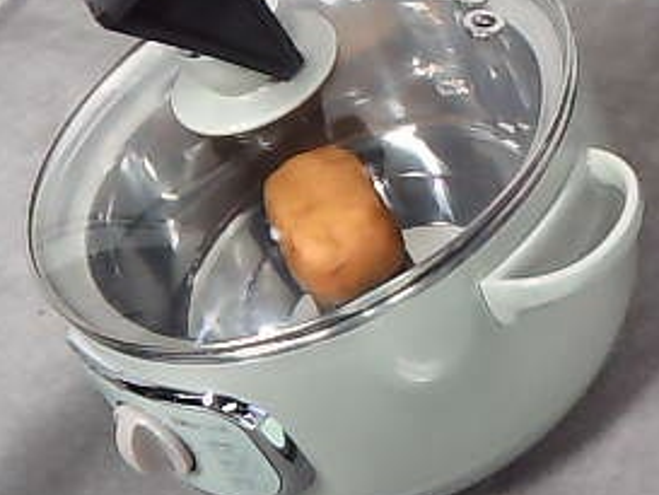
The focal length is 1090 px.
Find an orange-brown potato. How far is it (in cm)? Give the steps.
Pixel: (341, 237)
Endpoints: (282, 247), (380, 199)
Apparent span = sqrt((380 - 282)^2 + (247 - 199)^2) = 109 px
True span: about 4.7 cm
Depth = focal length * true span / apparent span = 1090 * 4.7 / 109 = 47.0 cm
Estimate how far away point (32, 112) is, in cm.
79.3
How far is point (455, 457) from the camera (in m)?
0.435
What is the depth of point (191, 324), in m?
0.520
